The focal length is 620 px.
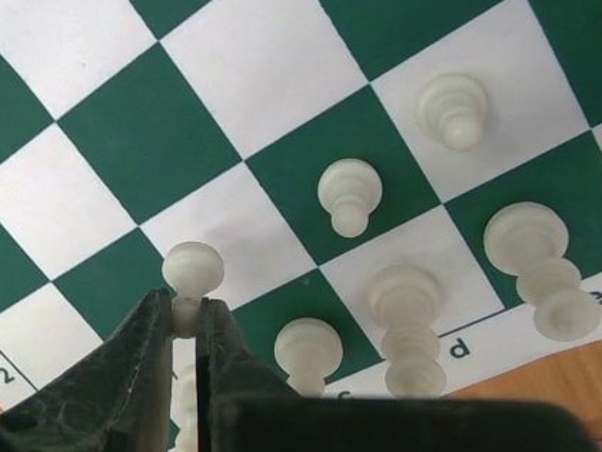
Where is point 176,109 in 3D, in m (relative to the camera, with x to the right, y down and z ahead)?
(-0.032, -0.030, 0.156)

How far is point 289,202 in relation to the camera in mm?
166

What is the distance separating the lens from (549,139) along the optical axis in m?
0.155

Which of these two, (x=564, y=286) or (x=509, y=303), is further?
(x=509, y=303)

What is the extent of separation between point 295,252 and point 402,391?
0.150 ft

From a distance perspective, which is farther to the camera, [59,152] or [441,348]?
[441,348]

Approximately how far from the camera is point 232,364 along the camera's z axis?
0.096 metres

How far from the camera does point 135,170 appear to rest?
0.538 feet

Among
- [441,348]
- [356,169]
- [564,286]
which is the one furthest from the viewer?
[441,348]

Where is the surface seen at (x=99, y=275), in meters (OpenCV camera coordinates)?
(-0.061, 0.015, 0.180)

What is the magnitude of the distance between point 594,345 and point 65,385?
5.92 inches

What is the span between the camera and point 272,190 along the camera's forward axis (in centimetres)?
16.5

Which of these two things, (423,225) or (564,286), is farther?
(423,225)

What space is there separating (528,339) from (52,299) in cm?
14.2

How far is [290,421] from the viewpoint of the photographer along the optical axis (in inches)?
1.32

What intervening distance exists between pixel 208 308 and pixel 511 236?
0.079 m

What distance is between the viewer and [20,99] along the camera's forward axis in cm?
15.6

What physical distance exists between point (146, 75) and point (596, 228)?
11.9cm

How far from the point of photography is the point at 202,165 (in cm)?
16.2

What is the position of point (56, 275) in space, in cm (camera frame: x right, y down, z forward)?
(-7.6, 1.5, 18.1)

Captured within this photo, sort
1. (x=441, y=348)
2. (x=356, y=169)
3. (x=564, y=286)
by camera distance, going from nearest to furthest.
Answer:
(x=564, y=286), (x=356, y=169), (x=441, y=348)

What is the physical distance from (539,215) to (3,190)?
0.474 feet

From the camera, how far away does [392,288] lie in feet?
0.557
